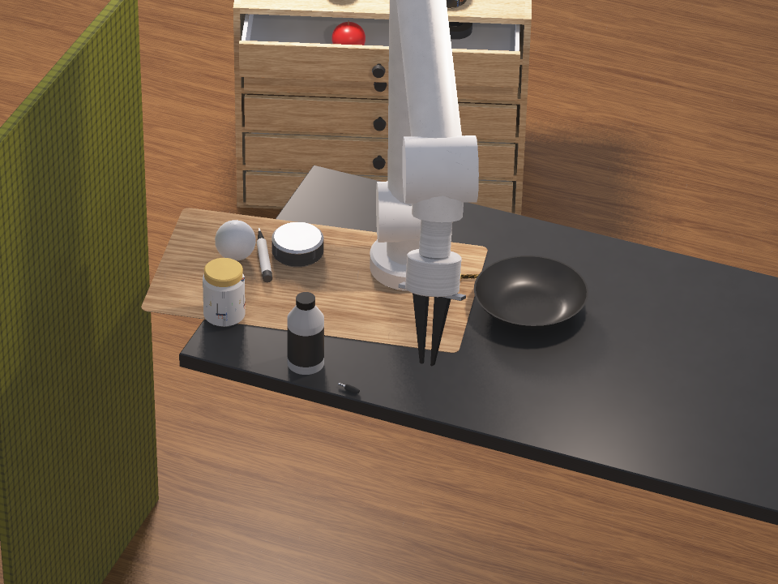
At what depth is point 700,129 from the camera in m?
6.813

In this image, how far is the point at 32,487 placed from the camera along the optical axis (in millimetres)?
5179

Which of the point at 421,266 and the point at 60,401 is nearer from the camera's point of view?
the point at 421,266

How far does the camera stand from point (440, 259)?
4.434 meters

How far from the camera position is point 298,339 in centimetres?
467.1

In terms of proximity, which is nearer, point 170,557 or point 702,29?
point 170,557

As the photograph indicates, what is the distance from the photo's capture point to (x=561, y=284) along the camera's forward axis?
4882 millimetres

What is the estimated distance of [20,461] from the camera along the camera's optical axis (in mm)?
5103

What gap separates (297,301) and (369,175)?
199.4cm

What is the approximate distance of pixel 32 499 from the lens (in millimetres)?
5194

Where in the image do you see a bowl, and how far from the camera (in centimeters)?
(531, 291), 488.2 centimeters

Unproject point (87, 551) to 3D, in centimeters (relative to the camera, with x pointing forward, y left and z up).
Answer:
(550.3, 55.1, -47.4)

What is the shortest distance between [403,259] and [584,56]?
2266 millimetres

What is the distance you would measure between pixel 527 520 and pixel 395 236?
110.6 cm

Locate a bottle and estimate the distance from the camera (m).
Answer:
(305,336), 4.665 m

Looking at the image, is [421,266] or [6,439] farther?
[6,439]

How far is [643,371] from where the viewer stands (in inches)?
186.32

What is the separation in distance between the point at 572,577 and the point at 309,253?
105.8cm

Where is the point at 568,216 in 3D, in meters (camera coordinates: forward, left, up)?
(6.542, -0.389, 0.163)
